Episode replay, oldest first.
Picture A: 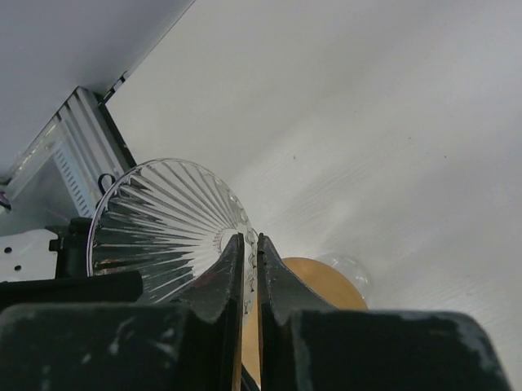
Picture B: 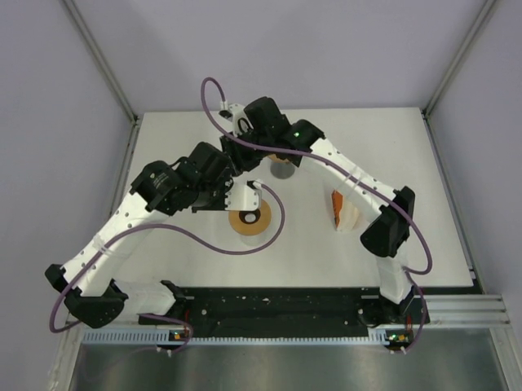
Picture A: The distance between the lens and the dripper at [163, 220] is 186 mm.
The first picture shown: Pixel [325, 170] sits 394 mm from the camera.
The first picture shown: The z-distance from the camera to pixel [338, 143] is 388 mm.
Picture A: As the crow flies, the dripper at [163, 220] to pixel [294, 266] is 120 mm.
